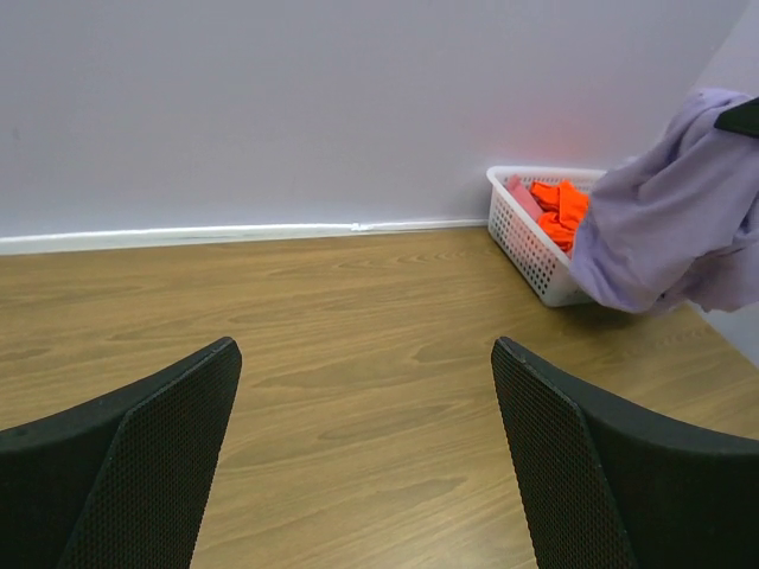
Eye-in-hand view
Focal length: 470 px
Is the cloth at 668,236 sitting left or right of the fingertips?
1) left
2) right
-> 2
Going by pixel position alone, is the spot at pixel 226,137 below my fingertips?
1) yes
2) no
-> 2
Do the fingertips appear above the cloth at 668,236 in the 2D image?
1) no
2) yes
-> 1
